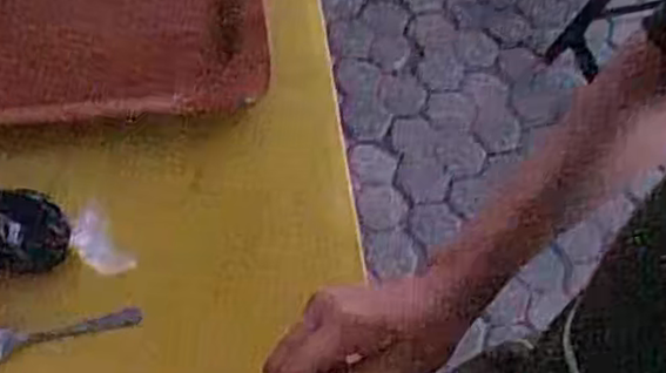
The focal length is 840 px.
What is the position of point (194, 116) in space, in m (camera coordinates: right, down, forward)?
(-0.115, -0.058, 0.698)

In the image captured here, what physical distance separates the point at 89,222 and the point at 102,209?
42mm

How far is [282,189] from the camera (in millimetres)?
732

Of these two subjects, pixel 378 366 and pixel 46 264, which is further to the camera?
pixel 46 264

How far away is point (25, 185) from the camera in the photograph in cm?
66.5

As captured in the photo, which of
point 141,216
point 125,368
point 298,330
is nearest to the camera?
point 298,330

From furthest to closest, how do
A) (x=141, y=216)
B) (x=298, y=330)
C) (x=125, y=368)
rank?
(x=141, y=216) → (x=125, y=368) → (x=298, y=330)

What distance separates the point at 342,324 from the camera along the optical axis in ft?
1.34

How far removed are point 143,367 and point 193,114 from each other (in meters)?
0.21

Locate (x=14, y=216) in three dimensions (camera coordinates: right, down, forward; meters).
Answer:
(-0.245, 0.023, 0.640)

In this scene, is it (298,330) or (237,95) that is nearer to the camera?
(298,330)

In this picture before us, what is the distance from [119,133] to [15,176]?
8.9 centimetres

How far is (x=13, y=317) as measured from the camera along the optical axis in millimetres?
623

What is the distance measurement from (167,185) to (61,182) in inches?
3.35

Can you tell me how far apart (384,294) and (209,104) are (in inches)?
12.62

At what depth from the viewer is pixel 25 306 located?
62.8cm

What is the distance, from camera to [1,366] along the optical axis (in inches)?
23.75

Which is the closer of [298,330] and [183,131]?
[298,330]

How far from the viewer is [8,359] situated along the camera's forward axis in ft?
1.99

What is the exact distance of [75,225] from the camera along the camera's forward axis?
0.65 metres

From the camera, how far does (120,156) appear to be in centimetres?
68.2

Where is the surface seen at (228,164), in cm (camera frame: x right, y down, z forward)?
(-8.9, -1.9, 71.7)

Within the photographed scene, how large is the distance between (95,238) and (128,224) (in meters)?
0.05
